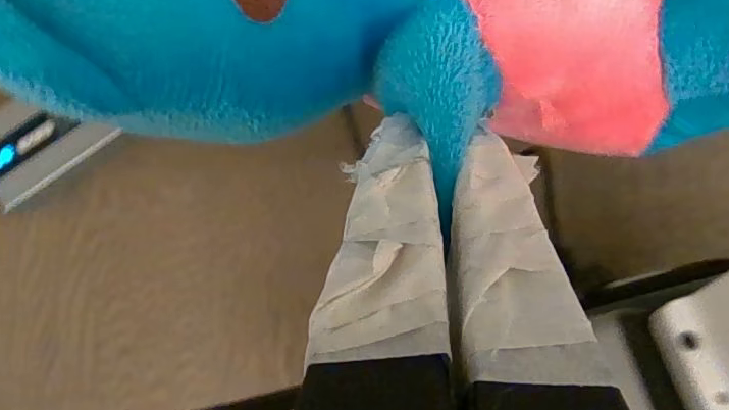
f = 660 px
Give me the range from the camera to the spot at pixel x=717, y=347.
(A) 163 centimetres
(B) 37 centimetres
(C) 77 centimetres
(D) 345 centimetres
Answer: (B)
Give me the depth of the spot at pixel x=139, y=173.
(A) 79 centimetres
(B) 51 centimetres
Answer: (A)
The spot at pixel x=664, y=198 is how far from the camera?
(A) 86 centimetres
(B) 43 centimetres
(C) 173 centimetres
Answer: (A)
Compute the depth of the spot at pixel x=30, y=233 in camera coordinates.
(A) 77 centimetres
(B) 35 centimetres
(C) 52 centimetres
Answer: (A)
